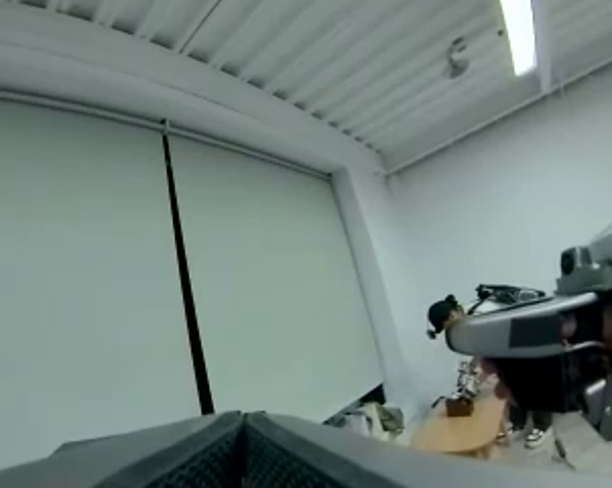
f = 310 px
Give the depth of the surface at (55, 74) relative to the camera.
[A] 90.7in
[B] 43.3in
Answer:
[B] 43.3in
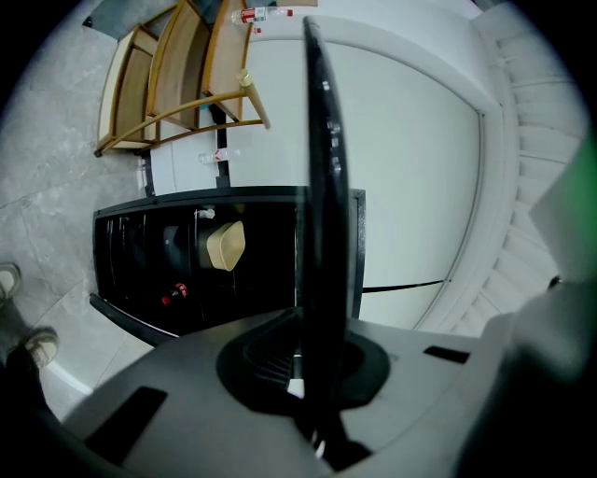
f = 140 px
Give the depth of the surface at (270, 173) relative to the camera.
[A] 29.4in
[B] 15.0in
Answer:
[A] 29.4in
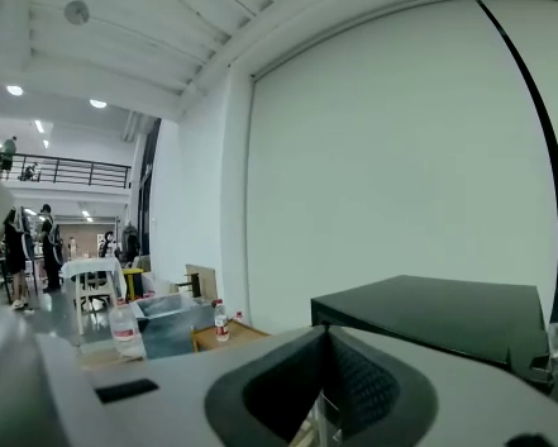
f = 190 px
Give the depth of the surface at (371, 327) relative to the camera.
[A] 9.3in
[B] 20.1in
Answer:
[A] 9.3in
